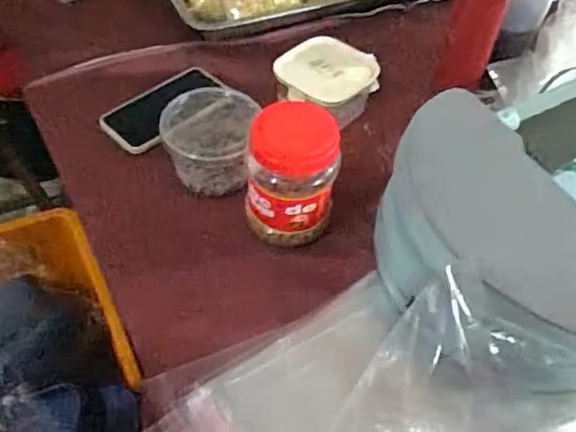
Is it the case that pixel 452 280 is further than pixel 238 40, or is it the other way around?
pixel 238 40

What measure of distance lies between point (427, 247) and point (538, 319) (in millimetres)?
107

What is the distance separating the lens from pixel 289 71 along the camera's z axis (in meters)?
0.736

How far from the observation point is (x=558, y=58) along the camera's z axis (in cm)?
76.5

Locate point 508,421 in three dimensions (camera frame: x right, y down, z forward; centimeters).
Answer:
(18.2, 17.0, 50.8)

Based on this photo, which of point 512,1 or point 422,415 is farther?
point 512,1

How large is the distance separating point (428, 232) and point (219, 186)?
24.1cm

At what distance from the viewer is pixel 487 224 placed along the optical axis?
549mm

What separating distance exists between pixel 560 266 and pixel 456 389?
0.139 metres

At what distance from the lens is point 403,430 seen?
51.8 centimetres

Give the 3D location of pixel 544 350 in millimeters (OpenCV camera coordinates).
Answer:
(209, 109, 502)

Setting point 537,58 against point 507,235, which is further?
point 537,58

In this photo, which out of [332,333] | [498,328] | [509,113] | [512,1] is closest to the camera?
[498,328]

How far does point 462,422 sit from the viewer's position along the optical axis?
1.680 feet

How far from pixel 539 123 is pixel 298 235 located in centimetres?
29.9

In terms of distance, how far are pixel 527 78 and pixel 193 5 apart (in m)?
0.483

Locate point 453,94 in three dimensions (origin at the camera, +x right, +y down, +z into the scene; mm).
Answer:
(174, -128, 646)

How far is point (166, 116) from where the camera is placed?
0.671 metres

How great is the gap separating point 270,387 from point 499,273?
8.77 inches

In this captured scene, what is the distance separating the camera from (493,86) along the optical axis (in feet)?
2.654

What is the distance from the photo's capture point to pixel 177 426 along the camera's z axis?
52.3cm

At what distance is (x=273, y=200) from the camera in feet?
1.986

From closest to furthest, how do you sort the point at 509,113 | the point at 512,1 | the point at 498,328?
the point at 498,328
the point at 509,113
the point at 512,1
